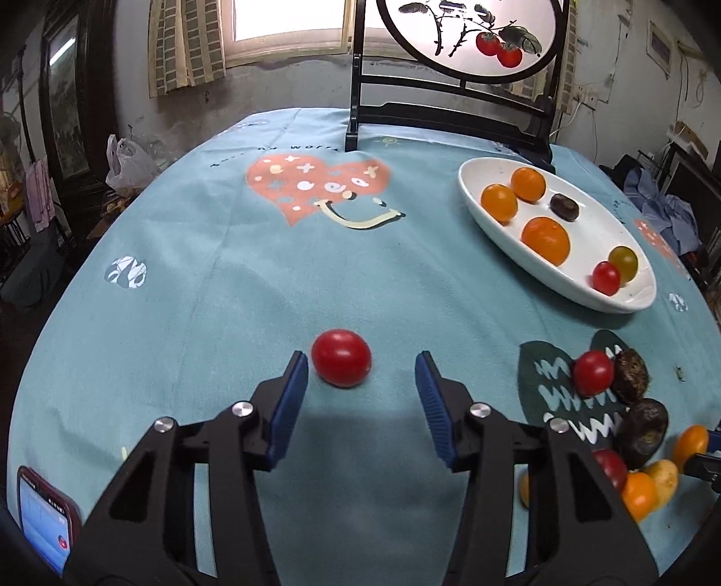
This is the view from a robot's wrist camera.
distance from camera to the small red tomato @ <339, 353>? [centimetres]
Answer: 12.6
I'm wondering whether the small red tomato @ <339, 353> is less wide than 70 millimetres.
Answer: Yes
